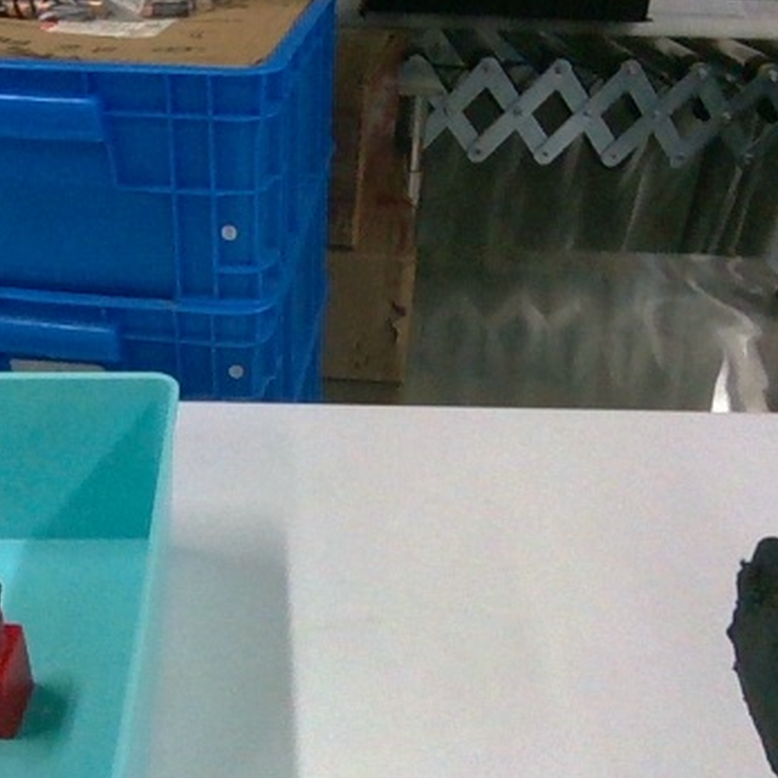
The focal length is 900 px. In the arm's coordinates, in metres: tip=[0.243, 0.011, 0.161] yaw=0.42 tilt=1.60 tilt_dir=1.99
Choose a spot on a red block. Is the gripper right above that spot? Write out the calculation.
Red block: at (7, 682)
Where the gripper would land: below the picture
Offset right in the picture ≈ -0.116 m
Offset up in the picture ≈ 0.185 m
Picture right, in the arm's axes = (cos(yaw), sin(yaw)) = (cos(0.42), sin(0.42)) = (0.913, 0.408)
Picture up, in the arm's axes = (-sin(yaw), cos(yaw)) = (-0.408, 0.913)
Move = offset right × picture right + offset up × picture up = -0.116 × (0.913, 0.408) + 0.185 × (-0.408, 0.913) = (-0.181, 0.122) m
Target = tip + move = (0.243, 0.011) + (-0.181, 0.122) = (0.062, 0.133) m
Distance to move = √((-0.181)² + 0.122²) = 0.218 m
Lined up (within 0.02 m)? 0.218 ≥ 0.02, so no
